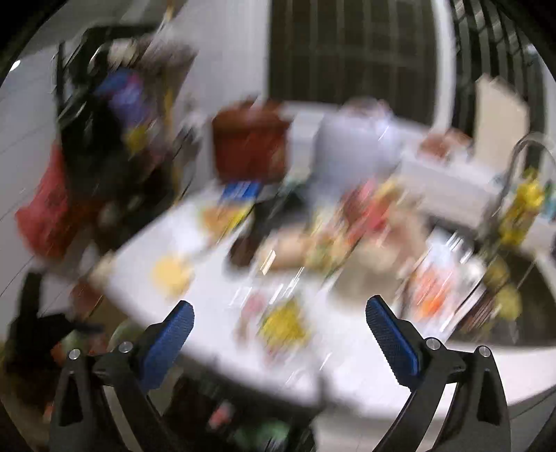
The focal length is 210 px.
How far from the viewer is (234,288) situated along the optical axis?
0.892ft

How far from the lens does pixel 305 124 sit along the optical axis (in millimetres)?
647

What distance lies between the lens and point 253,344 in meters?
0.21

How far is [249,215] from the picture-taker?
41.1 centimetres

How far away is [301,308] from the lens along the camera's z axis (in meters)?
0.24

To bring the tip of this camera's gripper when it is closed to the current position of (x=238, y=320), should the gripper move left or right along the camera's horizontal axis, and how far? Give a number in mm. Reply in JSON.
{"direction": "left", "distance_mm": 49}

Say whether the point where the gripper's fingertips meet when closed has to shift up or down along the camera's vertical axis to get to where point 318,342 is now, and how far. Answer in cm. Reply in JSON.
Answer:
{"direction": "down", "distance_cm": 7.3}

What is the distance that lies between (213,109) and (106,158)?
1.301 feet

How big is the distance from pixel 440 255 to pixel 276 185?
15.91 inches

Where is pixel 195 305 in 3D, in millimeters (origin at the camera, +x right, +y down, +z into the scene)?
(-107, 81, 246)

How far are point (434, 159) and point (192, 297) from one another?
0.68 m

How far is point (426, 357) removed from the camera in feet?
0.18

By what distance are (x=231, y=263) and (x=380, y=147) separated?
0.33 metres

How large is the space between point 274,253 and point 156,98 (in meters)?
0.77

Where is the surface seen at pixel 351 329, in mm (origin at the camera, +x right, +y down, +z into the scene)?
(83, 102, 222)

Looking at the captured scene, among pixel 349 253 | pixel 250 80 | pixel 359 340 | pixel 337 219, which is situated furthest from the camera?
pixel 250 80

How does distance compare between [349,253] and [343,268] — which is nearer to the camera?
[343,268]

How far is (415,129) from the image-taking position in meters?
0.51

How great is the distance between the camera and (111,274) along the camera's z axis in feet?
0.91

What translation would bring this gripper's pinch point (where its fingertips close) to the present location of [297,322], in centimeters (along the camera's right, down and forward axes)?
(1.9, 5.5, 10.0)

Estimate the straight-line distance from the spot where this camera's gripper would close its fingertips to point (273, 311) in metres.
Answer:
0.12

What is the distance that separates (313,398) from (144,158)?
0.72 metres

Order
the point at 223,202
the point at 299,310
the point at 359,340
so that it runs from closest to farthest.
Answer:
the point at 359,340, the point at 299,310, the point at 223,202

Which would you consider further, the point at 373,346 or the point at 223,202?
the point at 223,202

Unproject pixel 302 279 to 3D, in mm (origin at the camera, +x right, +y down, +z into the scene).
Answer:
(31, 52, 284)

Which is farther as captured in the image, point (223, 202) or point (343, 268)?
point (223, 202)

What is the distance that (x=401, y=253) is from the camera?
289 mm
